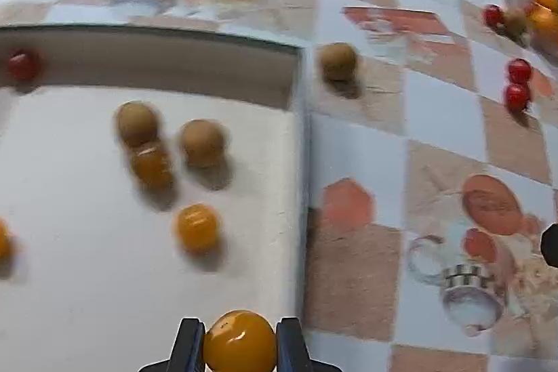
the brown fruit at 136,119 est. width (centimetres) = 2.2
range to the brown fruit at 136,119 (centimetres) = 20.5
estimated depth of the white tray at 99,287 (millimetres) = 193
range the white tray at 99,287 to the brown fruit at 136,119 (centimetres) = 8.6
